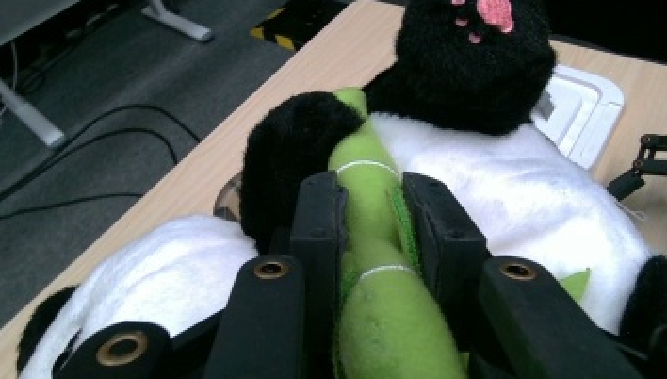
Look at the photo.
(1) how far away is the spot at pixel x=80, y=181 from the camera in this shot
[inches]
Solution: About 55.9 in
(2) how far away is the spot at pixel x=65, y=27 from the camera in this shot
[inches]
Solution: About 79.5 in
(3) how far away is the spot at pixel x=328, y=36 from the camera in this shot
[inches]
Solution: About 24.1 in
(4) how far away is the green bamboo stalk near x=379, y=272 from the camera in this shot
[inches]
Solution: About 3.2 in
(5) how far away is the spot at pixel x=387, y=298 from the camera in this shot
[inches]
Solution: About 3.0 in
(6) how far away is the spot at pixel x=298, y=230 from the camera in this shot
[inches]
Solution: About 3.2 in
